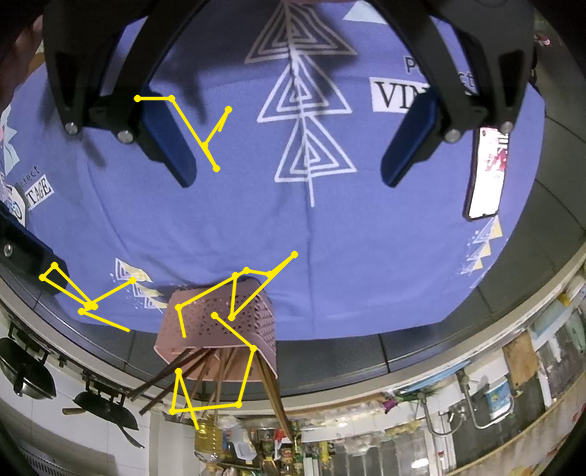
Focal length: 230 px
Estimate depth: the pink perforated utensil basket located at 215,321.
26.5 cm

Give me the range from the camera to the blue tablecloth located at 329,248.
28.0 cm

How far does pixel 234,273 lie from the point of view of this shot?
30.4 cm

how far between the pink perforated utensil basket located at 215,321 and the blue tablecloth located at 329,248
17.1 cm

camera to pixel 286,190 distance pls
22.8 cm

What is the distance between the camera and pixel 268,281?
31.6 cm

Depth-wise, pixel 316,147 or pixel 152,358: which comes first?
pixel 316,147

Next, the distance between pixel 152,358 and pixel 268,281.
68.1 cm

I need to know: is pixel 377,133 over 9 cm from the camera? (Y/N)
Y

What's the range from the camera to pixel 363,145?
19.9 cm

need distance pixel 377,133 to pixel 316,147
6.3 cm

